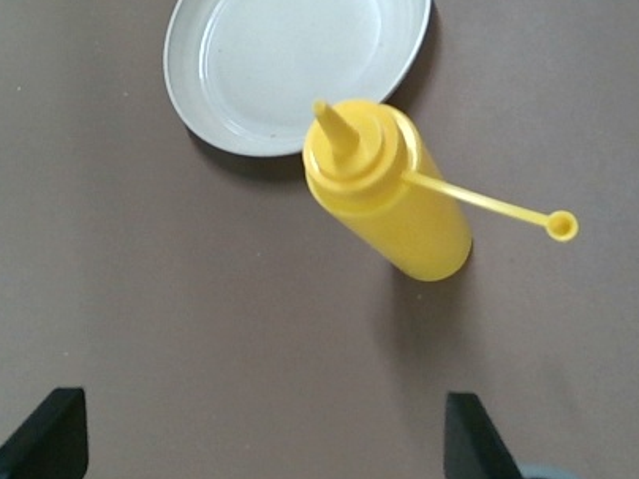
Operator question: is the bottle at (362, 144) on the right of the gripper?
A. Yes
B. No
A.
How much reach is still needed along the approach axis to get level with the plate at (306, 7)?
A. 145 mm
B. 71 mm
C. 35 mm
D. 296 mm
D.
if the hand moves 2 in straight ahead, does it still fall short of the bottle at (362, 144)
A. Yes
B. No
A.
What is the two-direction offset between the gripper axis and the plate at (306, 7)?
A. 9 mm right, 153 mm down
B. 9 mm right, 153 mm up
B.
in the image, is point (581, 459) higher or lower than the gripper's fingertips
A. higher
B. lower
B.
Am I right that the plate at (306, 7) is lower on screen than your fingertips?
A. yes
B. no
B.
